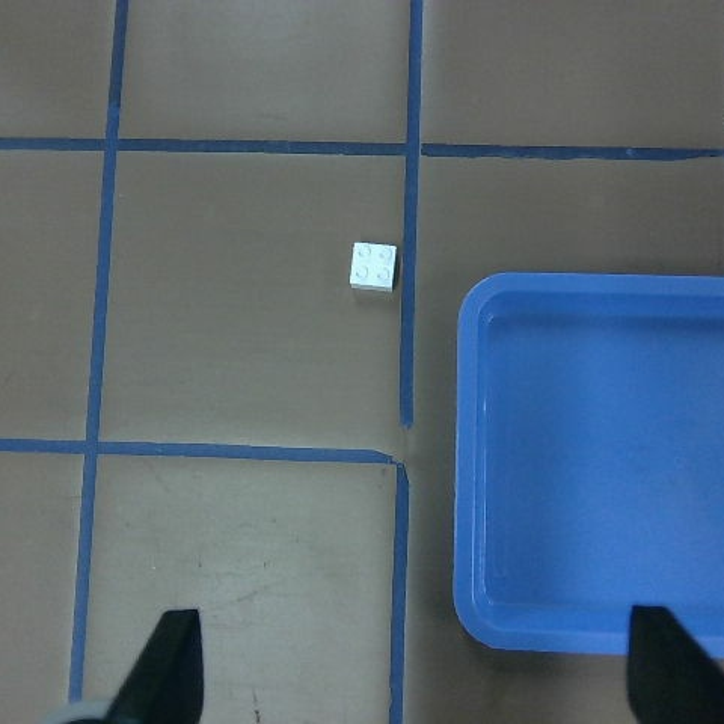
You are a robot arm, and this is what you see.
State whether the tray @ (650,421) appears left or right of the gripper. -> right
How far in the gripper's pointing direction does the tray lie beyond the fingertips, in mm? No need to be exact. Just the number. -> 362
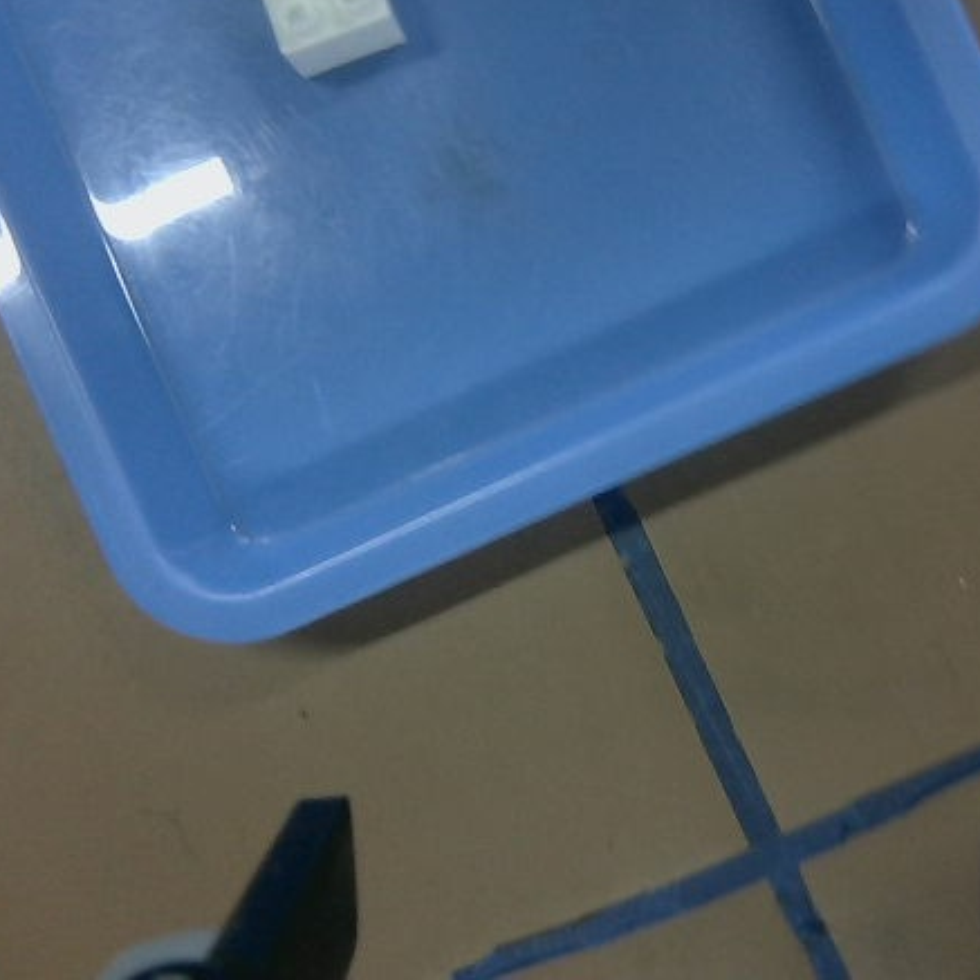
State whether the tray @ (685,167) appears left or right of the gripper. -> right
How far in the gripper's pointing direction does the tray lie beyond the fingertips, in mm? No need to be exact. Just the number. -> 155
